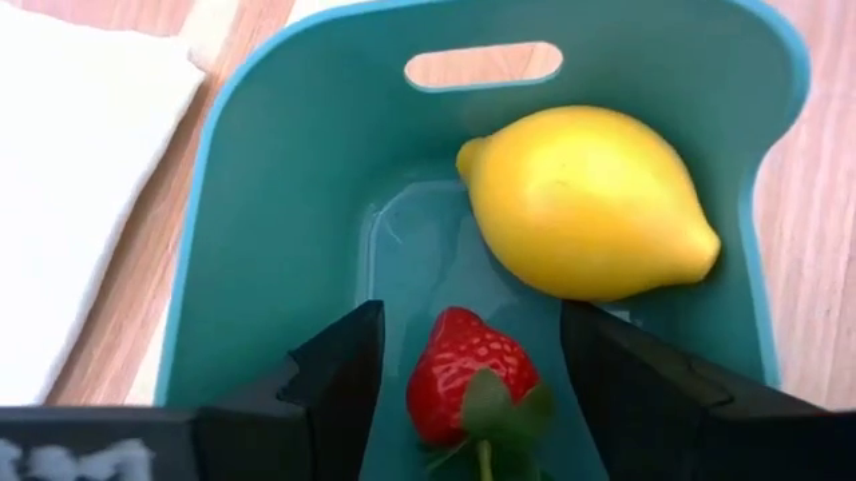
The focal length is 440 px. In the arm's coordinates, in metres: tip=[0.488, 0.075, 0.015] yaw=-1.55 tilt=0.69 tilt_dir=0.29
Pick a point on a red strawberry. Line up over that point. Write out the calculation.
Red strawberry: pixel (460, 374)
Spot straight below the gripper: (472, 316)
Gap right in the image ≈ -0.001 m
Gap up in the image ≈ -0.014 m
Image right, in the arm's axes = (cos(yaw), sin(yaw)) = (cos(-1.55), sin(-1.55)) = (0.021, -1.000)
Image up, in the arm's axes = (-sin(yaw), cos(yaw)) = (1.000, 0.021)
Move = gap right × image right + gap up × image up = -0.001 × (0.021, -1.000) + (-0.014) × (1.000, 0.021) = (-0.014, 0.001) m
Goal = tip + move = (0.488, 0.075) + (-0.014, 0.001) = (0.474, 0.076) m
Distance to move = √((-0.014)² + 0.001²) = 0.014 m
Already lined up (within 0.02 m)? 0.014 < 0.02, so yes
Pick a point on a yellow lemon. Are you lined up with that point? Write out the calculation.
Yellow lemon: pixel (587, 201)
Spot straight below the gripper: (472, 316)
Gap right in the image ≈ 0.026 m
Gap up in the image ≈ 0.018 m
Image right, in the arm's axes = (cos(yaw), sin(yaw)) = (cos(-1.55), sin(-1.55)) = (0.021, -1.000)
Image up, in the arm's axes = (-sin(yaw), cos(yaw)) = (1.000, 0.021)
Move = gap right × image right + gap up × image up = 0.026 × (0.021, -1.000) + 0.018 × (1.000, 0.021) = (0.019, -0.026) m
Goal = tip + move = (0.488, 0.075) + (0.019, -0.026) = (0.507, 0.049) m
Distance to move = √(0.019² + (-0.026)²) = 0.032 m
Lined up (within 0.02 m)? 0.032 ≥ 0.02, so no
